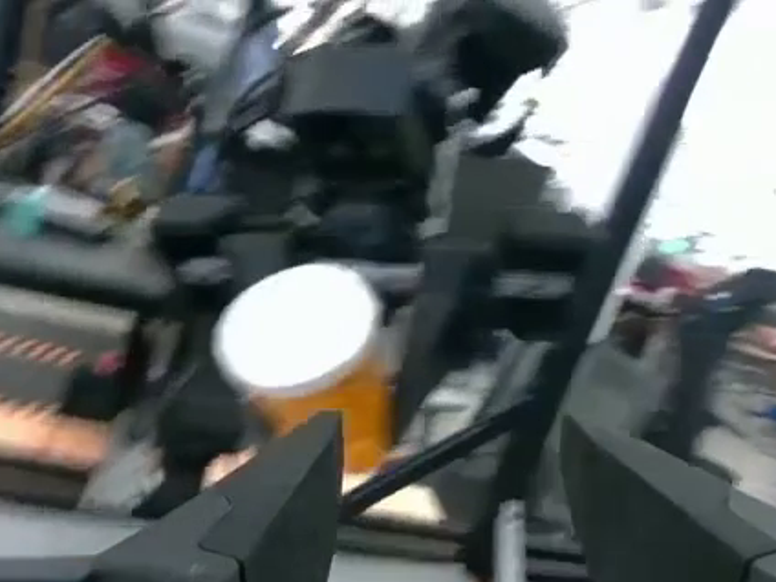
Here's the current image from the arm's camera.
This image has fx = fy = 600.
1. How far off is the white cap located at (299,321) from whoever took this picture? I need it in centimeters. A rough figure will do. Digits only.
17
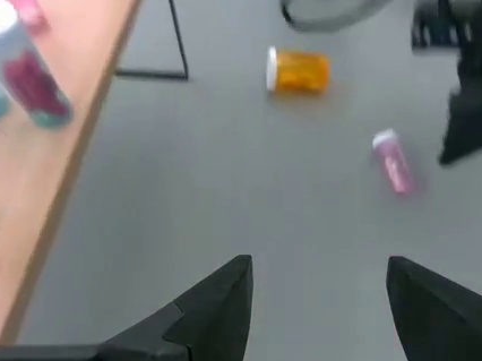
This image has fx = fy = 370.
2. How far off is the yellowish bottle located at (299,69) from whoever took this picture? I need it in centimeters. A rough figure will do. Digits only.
41
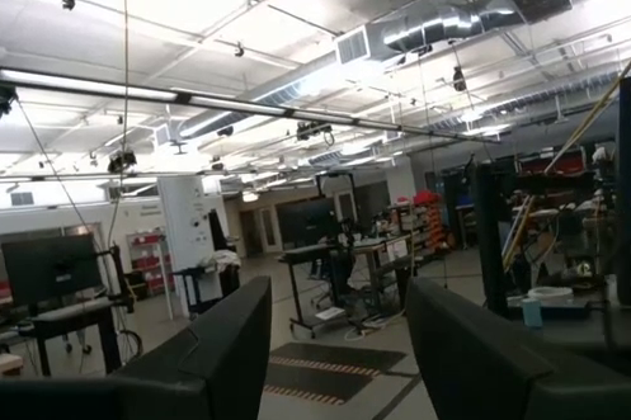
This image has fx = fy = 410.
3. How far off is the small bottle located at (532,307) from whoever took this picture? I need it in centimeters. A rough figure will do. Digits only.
97
